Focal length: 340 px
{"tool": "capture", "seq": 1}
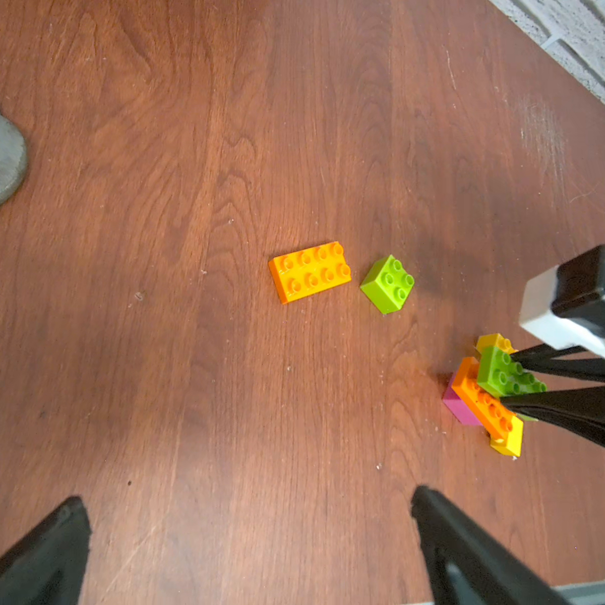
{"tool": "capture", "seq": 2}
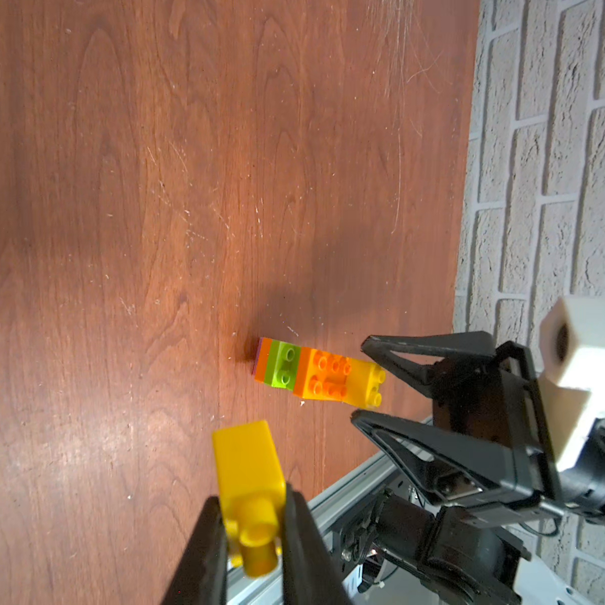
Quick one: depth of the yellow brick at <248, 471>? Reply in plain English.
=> Depth: 78 millimeters.
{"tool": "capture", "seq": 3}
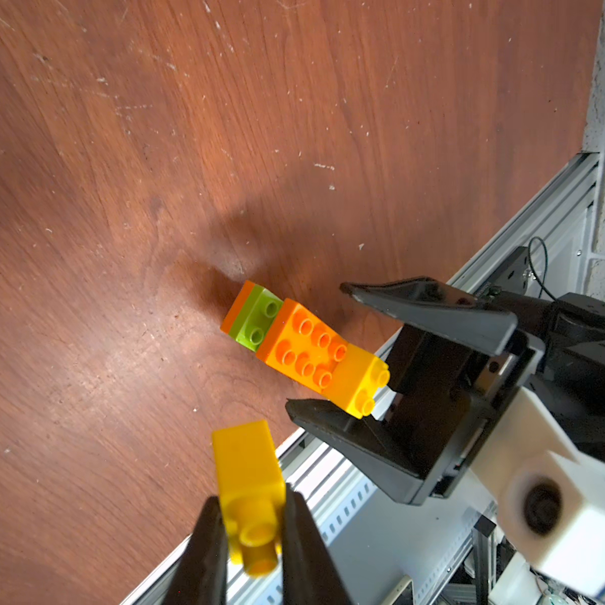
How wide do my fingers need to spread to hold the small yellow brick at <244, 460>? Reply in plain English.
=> Maybe 14 millimeters.
